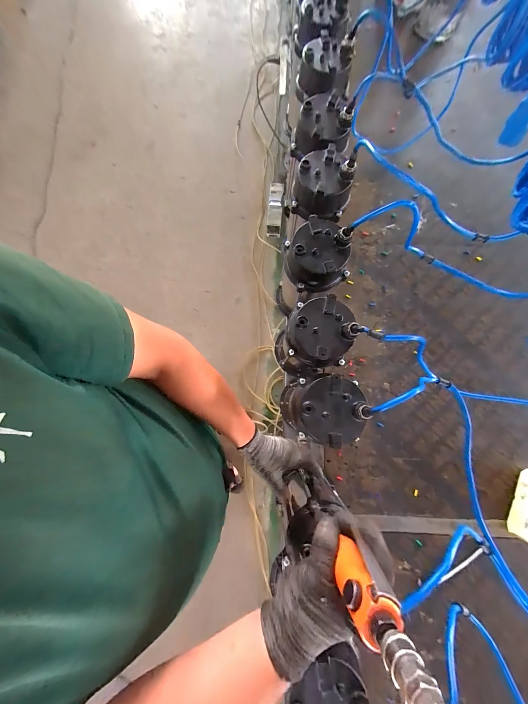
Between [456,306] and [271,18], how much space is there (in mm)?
2547

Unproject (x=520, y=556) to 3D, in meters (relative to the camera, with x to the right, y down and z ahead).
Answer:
(0.626, 0.499, 0.593)

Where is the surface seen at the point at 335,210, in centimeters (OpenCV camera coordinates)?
(15.2, -30.0, 51.7)

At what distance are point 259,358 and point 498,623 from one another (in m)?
1.183

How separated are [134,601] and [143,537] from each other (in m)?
0.056

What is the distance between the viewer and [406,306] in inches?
26.84

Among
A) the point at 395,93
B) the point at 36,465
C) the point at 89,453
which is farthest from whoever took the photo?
the point at 395,93

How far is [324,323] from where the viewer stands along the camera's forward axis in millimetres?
422

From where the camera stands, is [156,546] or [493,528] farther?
[493,528]

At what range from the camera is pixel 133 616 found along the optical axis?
23.9cm

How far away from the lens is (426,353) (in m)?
0.673

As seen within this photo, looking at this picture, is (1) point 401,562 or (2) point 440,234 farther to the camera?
(2) point 440,234

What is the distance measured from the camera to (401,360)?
0.647m

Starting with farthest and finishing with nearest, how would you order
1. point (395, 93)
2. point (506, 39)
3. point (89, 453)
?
point (395, 93)
point (506, 39)
point (89, 453)

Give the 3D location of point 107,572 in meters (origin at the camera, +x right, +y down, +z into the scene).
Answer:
(-0.139, 0.196, 0.216)

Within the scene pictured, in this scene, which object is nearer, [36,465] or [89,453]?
[36,465]

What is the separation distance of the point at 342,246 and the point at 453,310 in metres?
0.446

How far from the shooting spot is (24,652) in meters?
0.168

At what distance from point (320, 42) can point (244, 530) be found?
167.0cm

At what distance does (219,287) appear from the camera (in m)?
1.513

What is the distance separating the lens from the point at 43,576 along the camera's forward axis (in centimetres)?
17.8

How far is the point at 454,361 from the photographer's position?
2.171 ft

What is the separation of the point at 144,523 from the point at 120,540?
25 millimetres
